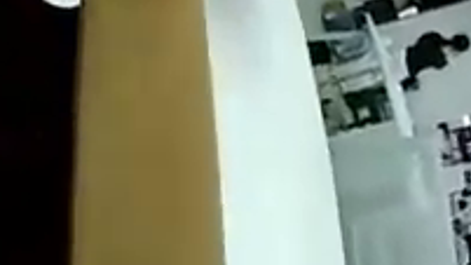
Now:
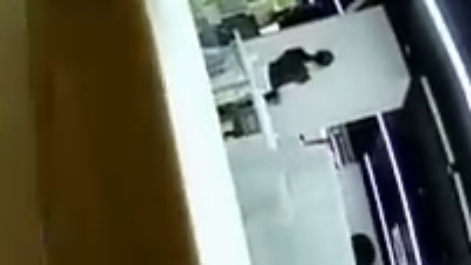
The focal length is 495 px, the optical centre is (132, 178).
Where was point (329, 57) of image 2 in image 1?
[465, 42]
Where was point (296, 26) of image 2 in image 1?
[435, 10]
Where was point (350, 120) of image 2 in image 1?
out of view
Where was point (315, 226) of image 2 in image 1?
[420, 222]
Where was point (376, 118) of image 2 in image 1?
out of view
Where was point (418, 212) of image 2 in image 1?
out of view
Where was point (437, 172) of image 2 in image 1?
out of view
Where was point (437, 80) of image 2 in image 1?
out of view
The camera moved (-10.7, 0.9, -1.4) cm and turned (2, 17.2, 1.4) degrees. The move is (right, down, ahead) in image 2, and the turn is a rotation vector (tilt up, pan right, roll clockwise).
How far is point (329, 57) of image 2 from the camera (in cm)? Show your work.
Same point in image 1: (465, 42)
Lens distortion: too large to triangulate
Depth: about 461.0 cm
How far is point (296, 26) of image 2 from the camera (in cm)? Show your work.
Same point in image 1: (435, 10)
Lens distortion: too large to triangulate
Depth: about 473.6 cm
